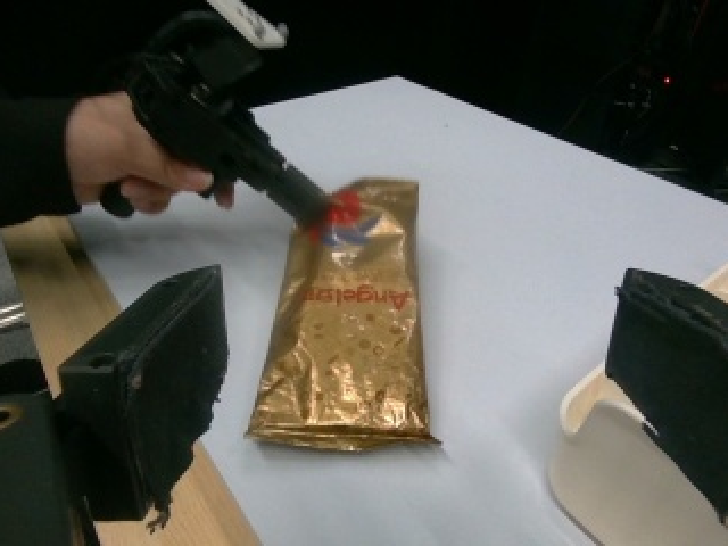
pixel (381, 228) observed depth	1 foot
pixel (560, 98) distance from pixel (624, 105)	1 foot
closer to camera (pixel (251, 251) vs pixel (624, 105))	pixel (251, 251)
real distance pixel (210, 381) to pixel (365, 69)	5 feet
pixel (381, 228) / pixel (619, 146) distance	6 feet
